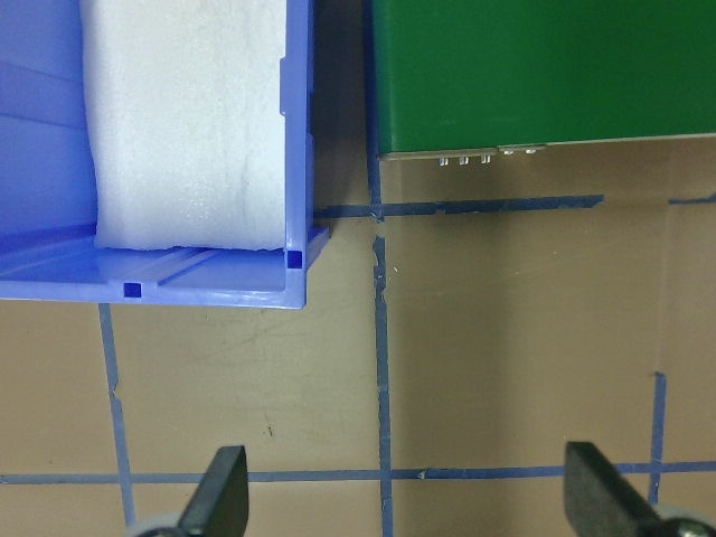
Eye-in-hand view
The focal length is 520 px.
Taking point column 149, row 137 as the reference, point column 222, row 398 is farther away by 7.1 centimetres.
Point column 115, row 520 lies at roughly 48.8 centimetres from the camera.
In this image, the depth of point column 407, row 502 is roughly 47.5 centimetres.
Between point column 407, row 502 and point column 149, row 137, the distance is 38.3 centimetres.
